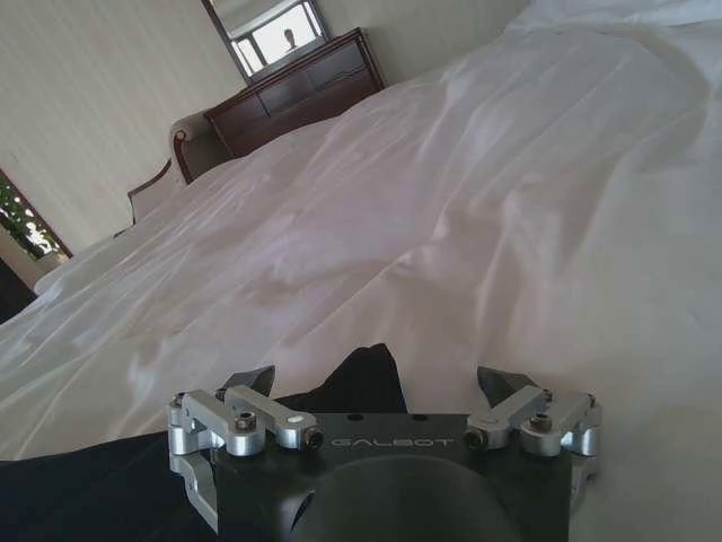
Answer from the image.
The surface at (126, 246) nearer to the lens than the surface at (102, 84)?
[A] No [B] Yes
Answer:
[B]
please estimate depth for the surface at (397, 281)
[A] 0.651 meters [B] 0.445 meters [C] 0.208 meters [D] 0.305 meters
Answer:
[D]
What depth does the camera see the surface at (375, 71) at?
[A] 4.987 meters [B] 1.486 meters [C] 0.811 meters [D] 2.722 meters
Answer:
[D]
